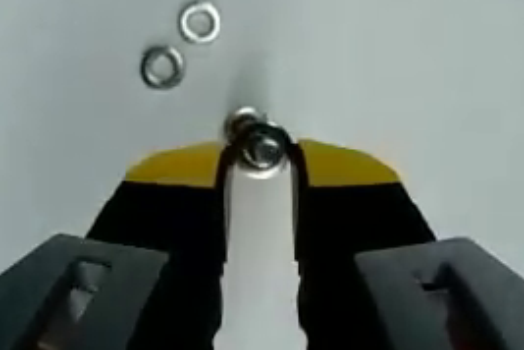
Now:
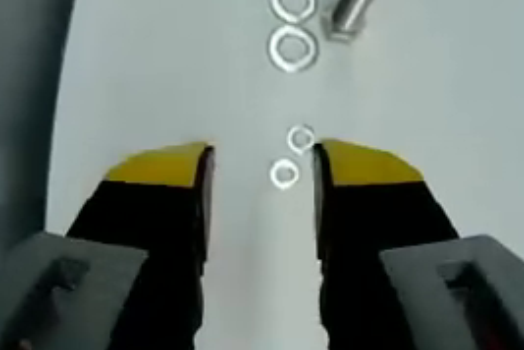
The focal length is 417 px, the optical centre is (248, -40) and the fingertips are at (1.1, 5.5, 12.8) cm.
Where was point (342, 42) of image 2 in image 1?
out of view
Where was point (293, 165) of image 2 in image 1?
[180, 56]
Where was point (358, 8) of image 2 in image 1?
out of view
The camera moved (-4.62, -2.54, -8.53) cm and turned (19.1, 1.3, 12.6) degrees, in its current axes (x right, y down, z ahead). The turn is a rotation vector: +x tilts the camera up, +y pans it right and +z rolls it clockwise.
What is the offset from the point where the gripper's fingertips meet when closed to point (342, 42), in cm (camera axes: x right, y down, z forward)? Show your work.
Same point in image 1: out of view, so can't triangulate
Depth by eye ~ 29.7 cm
Right of the camera ~ 6.9 cm
Down from the camera ~ 6.0 cm
Offset = (right, down, depth) - fingertips = (6.9, 6.0, 29.7) - (1.1, 5.5, 12.8) = (5.8, 0.5, 16.9) cm
If I closed now, would that point be between the fingertips? no
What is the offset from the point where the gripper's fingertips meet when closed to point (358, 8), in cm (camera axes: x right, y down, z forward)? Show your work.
Same point in image 1: out of view, so can't triangulate
Depth by eye ~ 26.6 cm
Right of the camera ~ 7.2 cm
Down from the camera ~ 3.2 cm
Offset = (right, down, depth) - fingertips = (7.2, 3.2, 26.6) - (1.1, 5.5, 12.8) = (6.1, -2.3, 13.8) cm
If I closed now, would that point be between the fingertips? no
